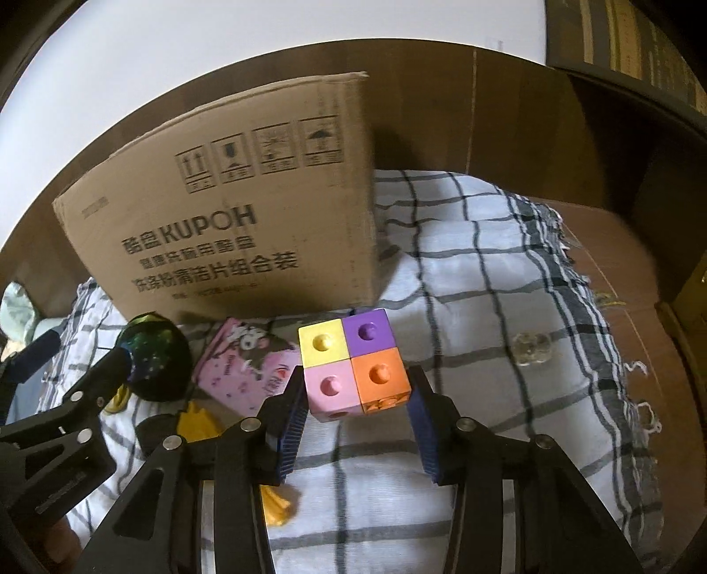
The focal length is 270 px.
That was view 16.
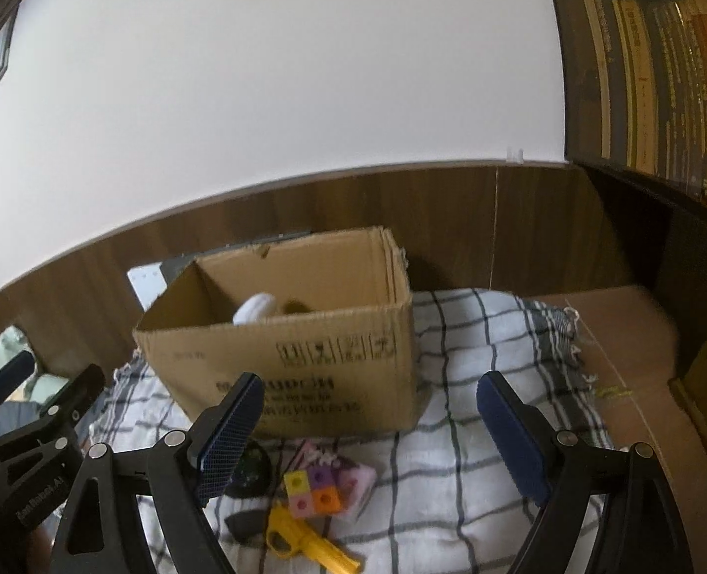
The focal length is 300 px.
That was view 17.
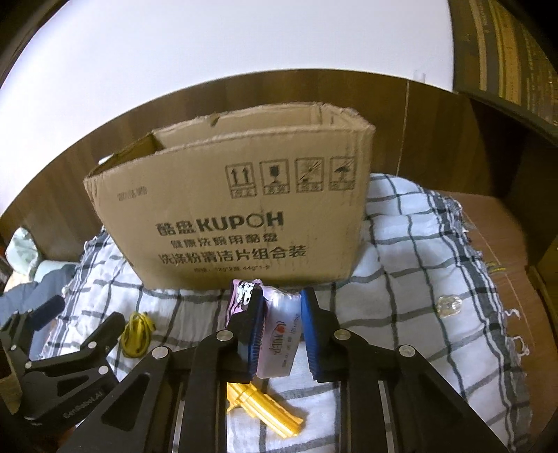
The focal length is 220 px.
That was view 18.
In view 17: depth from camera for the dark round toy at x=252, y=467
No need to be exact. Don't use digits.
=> Twenty-one centimetres
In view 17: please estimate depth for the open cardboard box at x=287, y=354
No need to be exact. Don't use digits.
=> Twenty-one centimetres
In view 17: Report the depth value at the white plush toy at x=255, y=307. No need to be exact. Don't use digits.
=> Twenty-nine centimetres
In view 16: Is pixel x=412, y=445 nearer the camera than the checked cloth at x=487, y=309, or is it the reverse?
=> Pixel x=412, y=445
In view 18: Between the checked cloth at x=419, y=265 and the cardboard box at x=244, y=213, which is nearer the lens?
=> The cardboard box
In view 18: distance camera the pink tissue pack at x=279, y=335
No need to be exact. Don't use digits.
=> Eleven centimetres
